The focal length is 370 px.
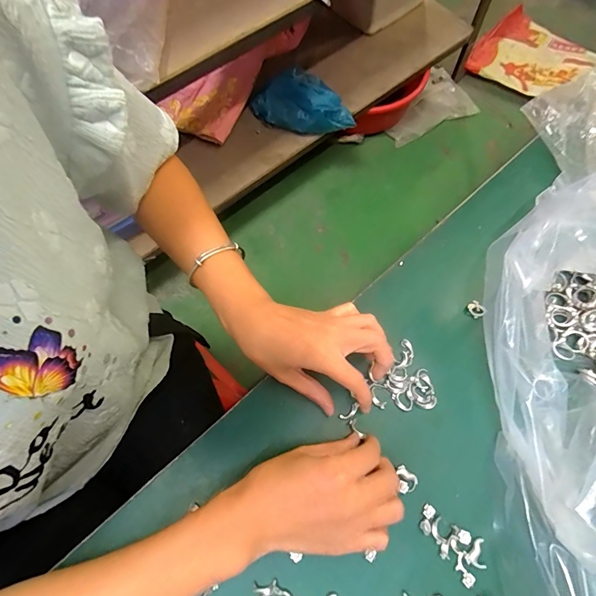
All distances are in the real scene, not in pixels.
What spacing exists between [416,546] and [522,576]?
79 millimetres

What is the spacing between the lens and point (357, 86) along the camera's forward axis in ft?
3.878

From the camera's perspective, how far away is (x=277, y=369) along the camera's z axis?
30.6cm

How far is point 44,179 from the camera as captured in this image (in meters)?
0.210

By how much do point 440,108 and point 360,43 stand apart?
1.245ft

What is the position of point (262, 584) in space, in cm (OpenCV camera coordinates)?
(-2.7, 22.0, 28.4)

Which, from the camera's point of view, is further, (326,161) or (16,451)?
(326,161)

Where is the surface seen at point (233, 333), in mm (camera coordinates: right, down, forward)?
(-55, 30, 317)

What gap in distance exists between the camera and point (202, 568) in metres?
0.238

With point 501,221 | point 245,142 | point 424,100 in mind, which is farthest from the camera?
point 424,100

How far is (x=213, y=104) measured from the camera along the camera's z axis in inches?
43.73

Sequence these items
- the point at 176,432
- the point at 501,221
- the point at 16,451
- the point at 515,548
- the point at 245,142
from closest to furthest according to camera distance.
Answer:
the point at 16,451
the point at 515,548
the point at 501,221
the point at 176,432
the point at 245,142

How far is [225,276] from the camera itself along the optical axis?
335mm

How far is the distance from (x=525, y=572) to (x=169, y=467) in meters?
0.293

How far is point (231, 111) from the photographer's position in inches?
41.70

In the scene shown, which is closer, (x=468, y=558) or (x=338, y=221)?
(x=468, y=558)

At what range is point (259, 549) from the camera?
0.814ft

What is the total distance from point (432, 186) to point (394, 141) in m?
0.225

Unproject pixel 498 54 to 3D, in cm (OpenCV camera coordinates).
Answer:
(76.3, -92.5, 140.4)

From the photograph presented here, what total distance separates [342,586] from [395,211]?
3.756ft

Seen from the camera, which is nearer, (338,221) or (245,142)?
(245,142)

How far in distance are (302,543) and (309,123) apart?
1.044 metres

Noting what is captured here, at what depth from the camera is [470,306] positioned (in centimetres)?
36.2
